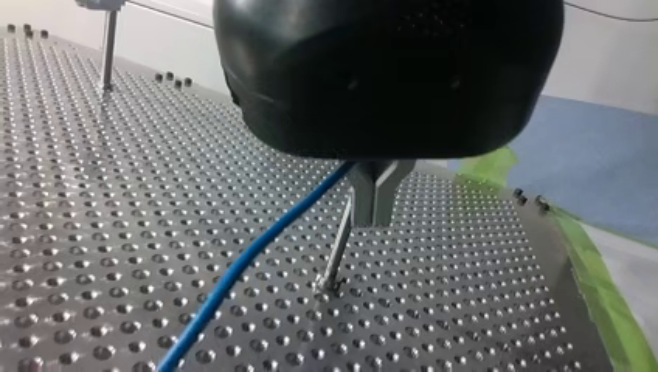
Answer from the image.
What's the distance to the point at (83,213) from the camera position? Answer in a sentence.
I'd estimate 313 millimeters.
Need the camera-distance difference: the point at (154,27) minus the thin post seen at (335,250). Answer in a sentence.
The point at (154,27) is farther by 864 millimeters.
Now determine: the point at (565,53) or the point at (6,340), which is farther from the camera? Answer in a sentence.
My answer is the point at (565,53).
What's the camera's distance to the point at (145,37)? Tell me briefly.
1180 millimeters, roughly.
